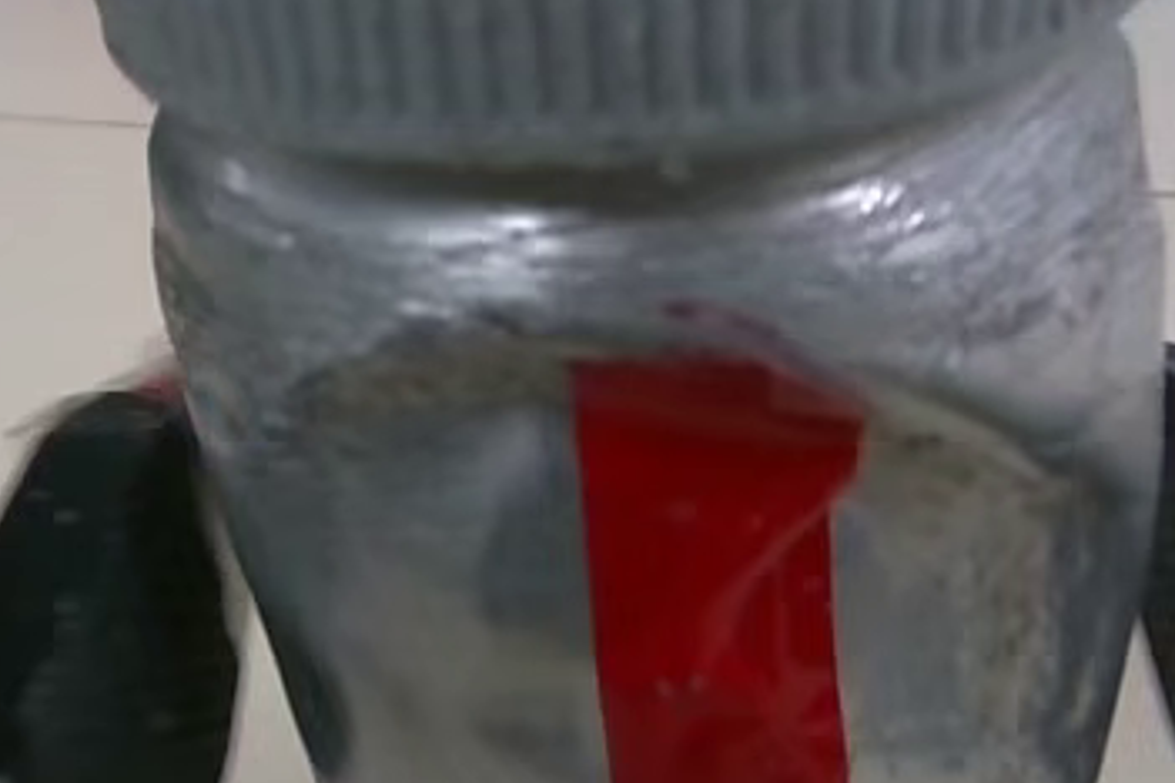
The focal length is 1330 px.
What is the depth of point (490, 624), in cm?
6.3
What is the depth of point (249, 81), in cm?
5.6
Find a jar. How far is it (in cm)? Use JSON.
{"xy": [657, 232], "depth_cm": 5.5}
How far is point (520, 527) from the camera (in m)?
0.061
